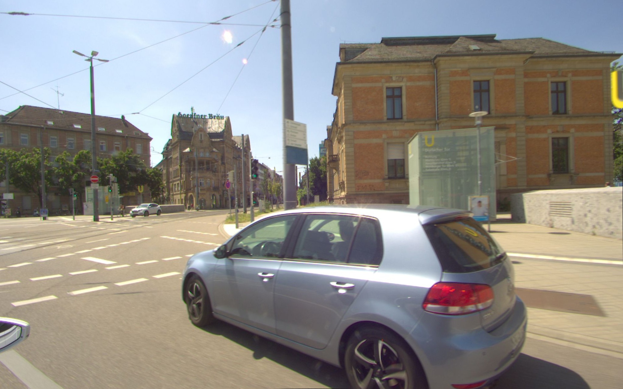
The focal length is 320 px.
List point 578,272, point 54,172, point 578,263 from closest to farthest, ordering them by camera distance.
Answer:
point 578,272
point 578,263
point 54,172

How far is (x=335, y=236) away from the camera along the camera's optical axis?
3022mm

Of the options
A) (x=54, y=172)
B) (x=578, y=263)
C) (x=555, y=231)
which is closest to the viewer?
(x=578, y=263)

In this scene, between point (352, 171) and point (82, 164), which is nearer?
point (352, 171)

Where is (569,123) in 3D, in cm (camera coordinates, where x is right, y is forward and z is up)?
(1917, 2368, 555)

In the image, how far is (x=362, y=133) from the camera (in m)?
23.8

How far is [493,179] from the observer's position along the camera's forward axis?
1461 centimetres

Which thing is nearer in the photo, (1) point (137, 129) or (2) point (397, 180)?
(2) point (397, 180)

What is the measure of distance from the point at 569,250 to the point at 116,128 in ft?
257

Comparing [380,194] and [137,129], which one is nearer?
[380,194]

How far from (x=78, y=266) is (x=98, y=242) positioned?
477 centimetres

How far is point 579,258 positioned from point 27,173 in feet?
224

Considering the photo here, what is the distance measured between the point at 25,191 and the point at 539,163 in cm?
7487

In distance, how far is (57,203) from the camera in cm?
5973

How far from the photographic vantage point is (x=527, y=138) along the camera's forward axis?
23778 millimetres

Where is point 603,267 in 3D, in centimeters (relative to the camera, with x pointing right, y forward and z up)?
(562, 614, -124)

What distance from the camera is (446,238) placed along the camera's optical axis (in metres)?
2.17

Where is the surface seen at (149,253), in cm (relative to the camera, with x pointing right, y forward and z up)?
(-492, 965, -153)

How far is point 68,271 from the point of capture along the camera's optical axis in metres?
7.05

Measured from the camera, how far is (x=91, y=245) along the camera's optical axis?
36.6ft

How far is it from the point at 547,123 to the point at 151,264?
2760 cm

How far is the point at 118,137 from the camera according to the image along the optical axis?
66.9 m

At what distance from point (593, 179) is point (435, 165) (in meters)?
17.5
